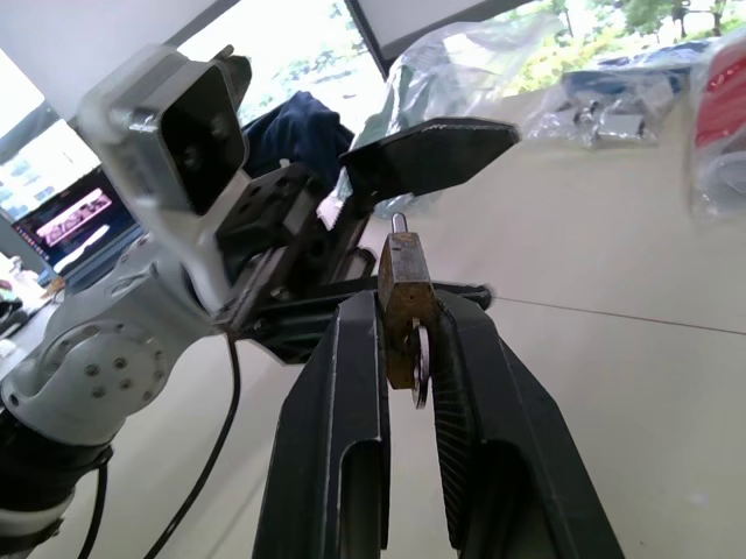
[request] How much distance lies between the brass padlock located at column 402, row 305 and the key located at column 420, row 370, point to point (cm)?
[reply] 1.3 centimeters.
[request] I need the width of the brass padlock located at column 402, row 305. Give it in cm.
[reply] 1.1 centimeters.
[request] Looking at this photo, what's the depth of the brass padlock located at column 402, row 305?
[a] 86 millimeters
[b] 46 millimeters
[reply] [a] 86 millimeters
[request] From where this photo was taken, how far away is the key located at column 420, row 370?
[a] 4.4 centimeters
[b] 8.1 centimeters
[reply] [b] 8.1 centimeters
